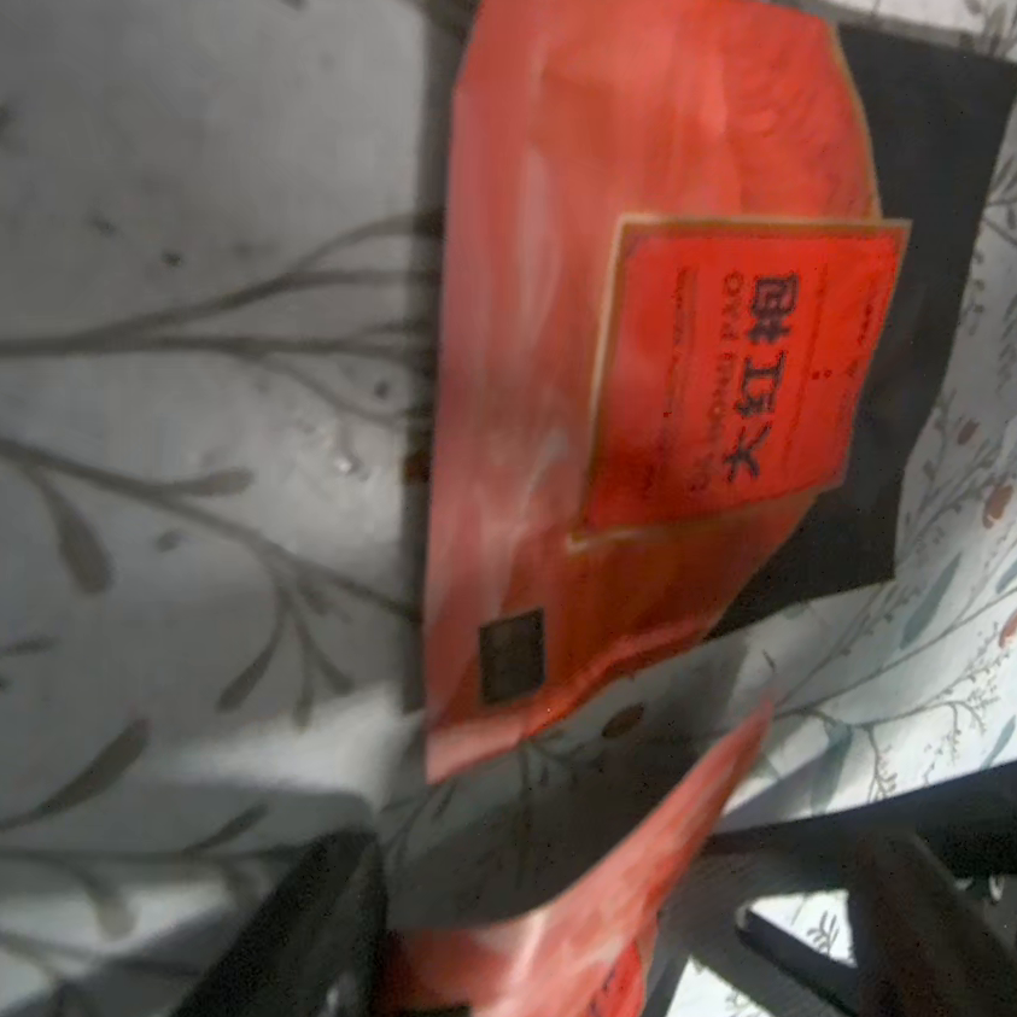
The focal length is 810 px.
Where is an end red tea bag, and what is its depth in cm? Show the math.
Location: (722, 168)
Edges: (587, 697), (757, 2)
Size in pixels = √((757 - 587)² + (697 - 2)²) = 715 px
Real size ≈ 7.9 cm
Distance = focal length × real size / size in pixels = 810 × 7.9 / 715 = 8.9 cm
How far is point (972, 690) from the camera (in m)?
0.219
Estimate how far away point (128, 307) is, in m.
0.060
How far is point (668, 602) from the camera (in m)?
0.109
